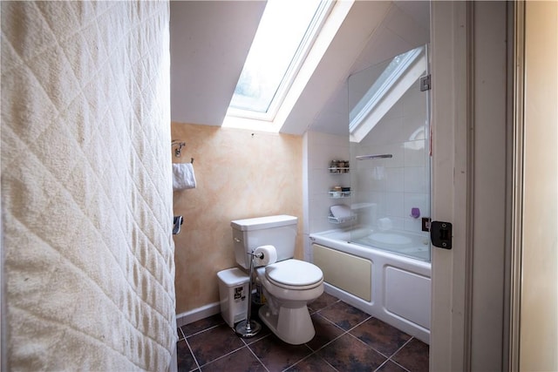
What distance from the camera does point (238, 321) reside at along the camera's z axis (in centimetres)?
174

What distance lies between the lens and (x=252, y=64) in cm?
185

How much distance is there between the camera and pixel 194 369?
4.34 feet

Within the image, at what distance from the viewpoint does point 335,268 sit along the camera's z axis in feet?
6.91

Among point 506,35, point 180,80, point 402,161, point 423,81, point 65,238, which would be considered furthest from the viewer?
point 402,161

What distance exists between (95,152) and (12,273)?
0.69 ft

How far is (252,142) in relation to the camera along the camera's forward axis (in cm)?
205

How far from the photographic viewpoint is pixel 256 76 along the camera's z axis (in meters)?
1.94

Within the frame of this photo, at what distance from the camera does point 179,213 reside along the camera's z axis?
172 cm

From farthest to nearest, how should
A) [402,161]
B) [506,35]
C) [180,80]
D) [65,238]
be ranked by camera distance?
[402,161]
[180,80]
[506,35]
[65,238]

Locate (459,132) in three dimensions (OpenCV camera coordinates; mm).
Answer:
(464, -136, 577)

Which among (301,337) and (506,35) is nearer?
(506,35)

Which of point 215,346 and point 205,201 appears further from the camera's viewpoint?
point 205,201

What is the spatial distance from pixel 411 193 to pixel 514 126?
5.38 feet

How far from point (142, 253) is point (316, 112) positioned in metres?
1.96

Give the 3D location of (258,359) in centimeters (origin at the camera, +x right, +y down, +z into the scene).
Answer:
(-13, 107, 139)

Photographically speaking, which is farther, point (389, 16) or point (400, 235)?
point (400, 235)

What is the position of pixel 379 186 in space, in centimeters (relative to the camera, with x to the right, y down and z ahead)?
(98, 1, 220)

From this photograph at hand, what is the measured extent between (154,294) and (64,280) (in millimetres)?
365

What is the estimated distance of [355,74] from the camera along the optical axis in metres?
1.99

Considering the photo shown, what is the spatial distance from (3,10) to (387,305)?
216cm

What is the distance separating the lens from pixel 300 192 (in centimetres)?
241

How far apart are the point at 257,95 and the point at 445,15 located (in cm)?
167
